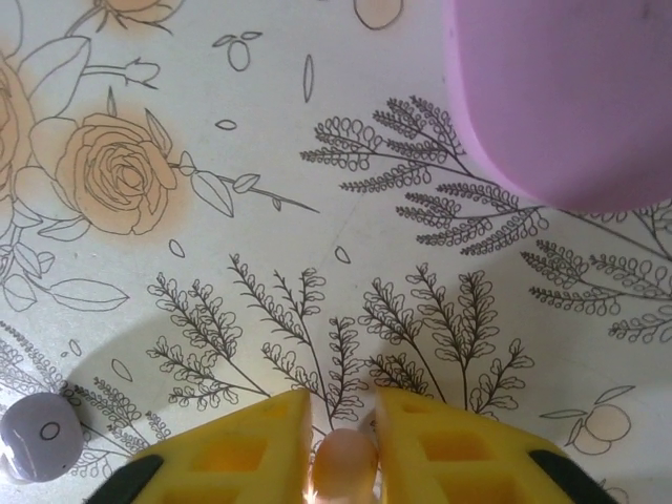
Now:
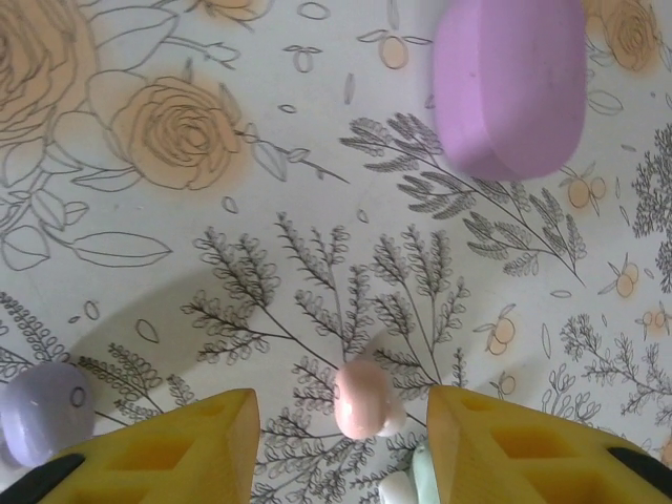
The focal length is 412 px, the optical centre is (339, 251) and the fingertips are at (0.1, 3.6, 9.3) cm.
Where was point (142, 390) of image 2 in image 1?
[126, 420]
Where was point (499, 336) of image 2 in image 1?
[595, 429]
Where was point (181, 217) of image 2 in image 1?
[131, 264]
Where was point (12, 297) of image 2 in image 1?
[19, 332]
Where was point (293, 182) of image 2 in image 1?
[244, 217]
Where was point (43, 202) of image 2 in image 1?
[22, 253]
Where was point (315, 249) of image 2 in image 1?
[280, 297]
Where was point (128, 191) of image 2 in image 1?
[82, 240]
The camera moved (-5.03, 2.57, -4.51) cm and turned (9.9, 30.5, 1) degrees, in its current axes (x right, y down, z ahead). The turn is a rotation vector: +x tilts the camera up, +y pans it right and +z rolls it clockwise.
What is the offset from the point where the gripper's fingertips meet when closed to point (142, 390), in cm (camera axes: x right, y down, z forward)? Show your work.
Same point in image 1: (126, 420)
Lens distortion: small
Corrected for the turn = (126, 420) rotated by (-9.9, -30.5, -1) degrees = (-393, 693)
Shift in x = -393 - 142 = -535 px
Pixels from centre = -393 - 339 = -732 px
Depth = (focal length * move right - pixels from centre * move ahead) / shift = (412 * (-5.03) - (-732) * (-4.51)) / (-535) = (-2072.36 - 3301.32) / (-535) = -5373.68 / (-535) = 10.0 cm
Right of the camera = (x - centre x) * depth / focal length = (142 - 339) * 10.0 / 412 = -4.8 cm
Down from the camera = (y - centre y) * depth / focal length = (390 - 251) * 10.0 / 412 = 3.4 cm
From the fingertips = (right, down, depth) - fingertips = (-4.8, 3.4, 10.0) - (0.1, 3.6, 9.3) = (-4.9, -0.2, 0.7) cm
Between the fingers? maybe
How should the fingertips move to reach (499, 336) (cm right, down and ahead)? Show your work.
Same point in image 1: (595, 429)
Lens distortion: small
Corrected for the turn = (595, 429) rotated by (-9.9, -30.5, -1) degrees = (361, 482)
Shift in y = 482 - 336 = 146 px
Pixels from centre = 482 - 251 = 231 px
Depth = (focal length * move down - pixels from centre * move ahead) / shift = (412 * 2.57 - 231 * (-4.51)) / 146 = (1058.84 - (-1041.81)) / 146 = 2100.65 / 146 = 14.4 cm
Right of the camera = (x - centre x) * depth / focal length = (499 - 339) * 14.4 / 412 = 5.6 cm
Down from the camera = (y - centre y) * depth / focal length = (336 - 251) * 14.4 / 412 = 3.0 cm
From the fingertips = (right, down, depth) - fingertips = (5.6, 3.0, 14.4) - (0.1, 3.6, 9.3) = (5.5, -0.6, 5.1) cm
Between the fingers? no
